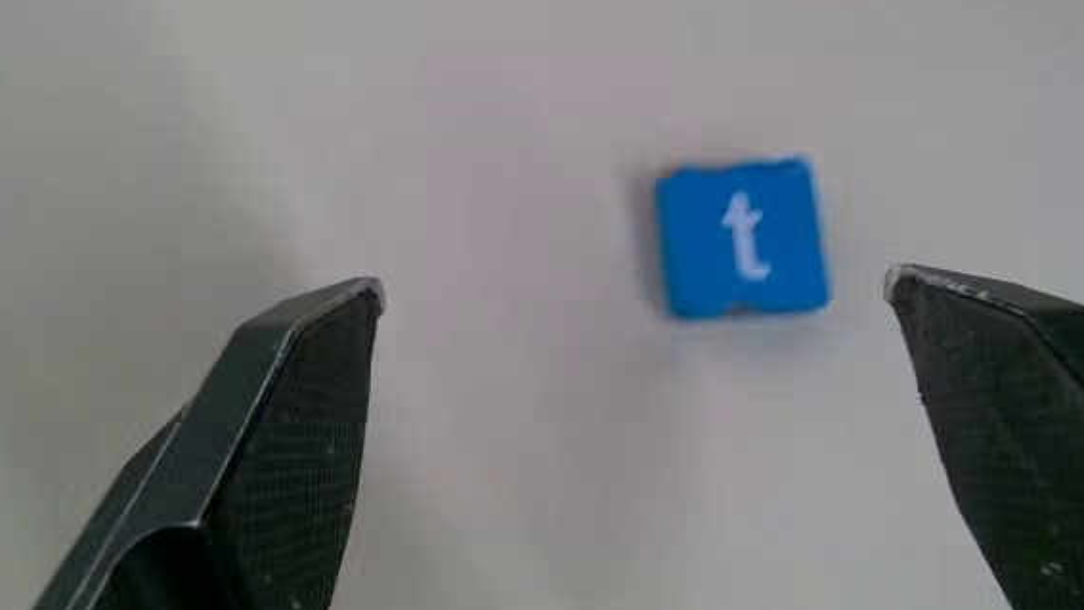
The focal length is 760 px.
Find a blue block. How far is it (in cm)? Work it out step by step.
Position in the image: (742, 222)
Endpoints: (662, 246), (818, 233)
Size in the image = √((818 - 662)² + (246 - 233)²) = 157 px
True size ≈ 3.0 cm
Distance from the camera = focal length × true size / size in the image = 760 × 3.0 / 157 = 14.5 cm
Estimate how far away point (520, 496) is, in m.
0.130
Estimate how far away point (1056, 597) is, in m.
0.068
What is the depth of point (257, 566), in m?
0.062
